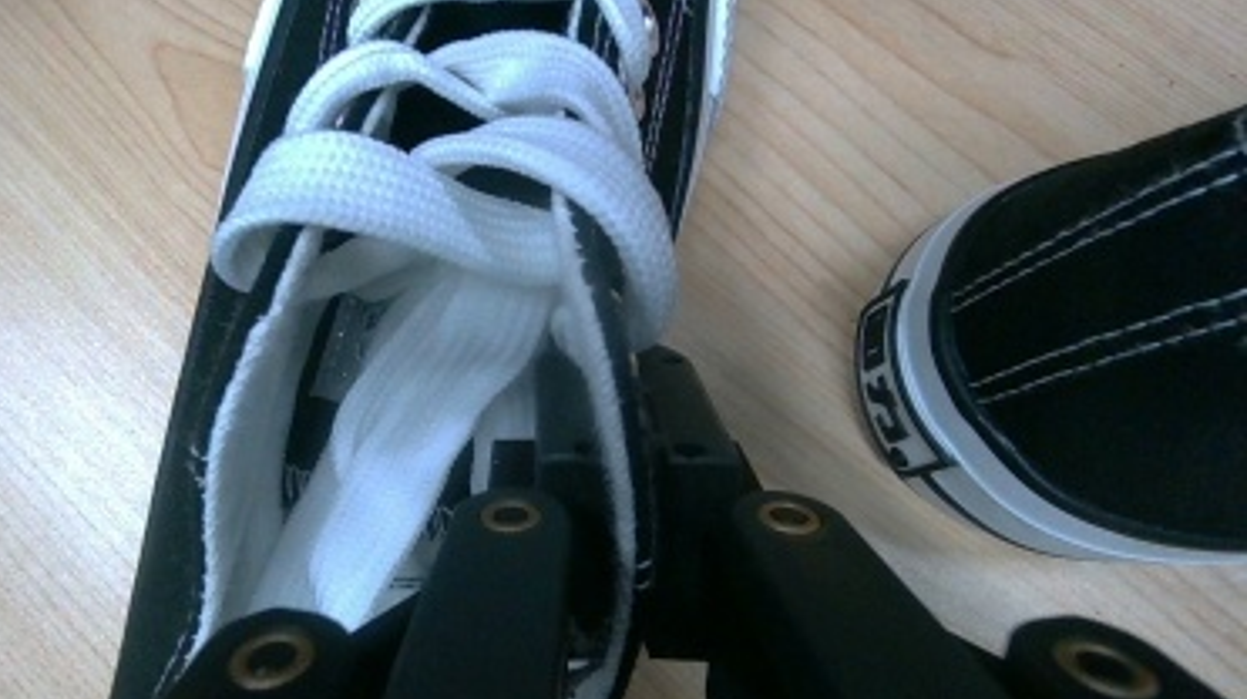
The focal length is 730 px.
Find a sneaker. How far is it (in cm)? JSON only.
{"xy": [1050, 351], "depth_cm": 9.9}
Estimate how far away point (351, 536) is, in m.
0.104
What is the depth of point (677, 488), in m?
0.081
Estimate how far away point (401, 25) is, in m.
0.110
